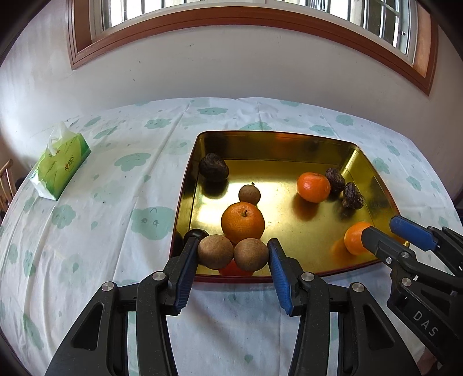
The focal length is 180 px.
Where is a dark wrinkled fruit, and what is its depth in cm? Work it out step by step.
Position in the image: (213, 167)
Opposite edges: (203, 158), (224, 179)
Size in pixels = √((224 - 203)² + (179 - 158)²) = 30 px
Physical size ≈ 3.8 cm
Depth = focal length × physical size / size in pixels = 180 × 3.8 / 30 = 22.8 cm
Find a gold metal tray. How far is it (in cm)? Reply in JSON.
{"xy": [272, 159], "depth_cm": 25.3}
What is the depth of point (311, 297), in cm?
6.3
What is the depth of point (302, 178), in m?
0.197
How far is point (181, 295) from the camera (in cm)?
7.2
